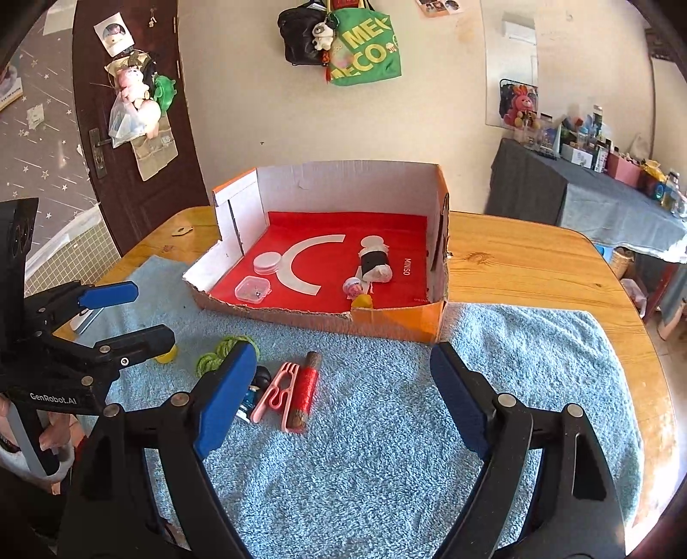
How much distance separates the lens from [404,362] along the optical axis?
0.22 meters

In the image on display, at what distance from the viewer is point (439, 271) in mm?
268

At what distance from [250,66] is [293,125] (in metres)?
0.51

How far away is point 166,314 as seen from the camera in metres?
0.30

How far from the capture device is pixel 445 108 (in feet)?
3.24

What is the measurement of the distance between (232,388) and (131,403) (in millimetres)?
226

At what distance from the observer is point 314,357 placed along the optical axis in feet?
0.73

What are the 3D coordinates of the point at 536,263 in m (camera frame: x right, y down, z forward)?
(0.285, -0.022, 0.310)

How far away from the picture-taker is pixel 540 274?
0.29 meters

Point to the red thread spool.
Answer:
[306, 389]

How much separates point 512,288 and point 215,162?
2.00 meters

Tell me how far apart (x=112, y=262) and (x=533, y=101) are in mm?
2292

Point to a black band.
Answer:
(375, 260)

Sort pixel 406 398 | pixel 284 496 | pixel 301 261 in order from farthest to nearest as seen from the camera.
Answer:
pixel 301 261, pixel 406 398, pixel 284 496

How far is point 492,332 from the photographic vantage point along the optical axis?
228mm

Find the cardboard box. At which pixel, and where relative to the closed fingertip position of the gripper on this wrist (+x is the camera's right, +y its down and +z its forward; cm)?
(388, 320), offset (3.9, -0.3, 8.2)

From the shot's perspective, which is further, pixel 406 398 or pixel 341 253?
pixel 341 253

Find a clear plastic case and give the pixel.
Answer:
[252,290]

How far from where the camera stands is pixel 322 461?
0.530 feet

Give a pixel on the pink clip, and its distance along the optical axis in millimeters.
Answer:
(275, 391), 204 millimeters

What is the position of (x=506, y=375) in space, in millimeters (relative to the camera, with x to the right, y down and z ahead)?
(146, 84, 190)

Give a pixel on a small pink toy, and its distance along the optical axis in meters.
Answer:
[352, 287], 0.273 meters

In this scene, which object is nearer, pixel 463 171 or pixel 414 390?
pixel 414 390
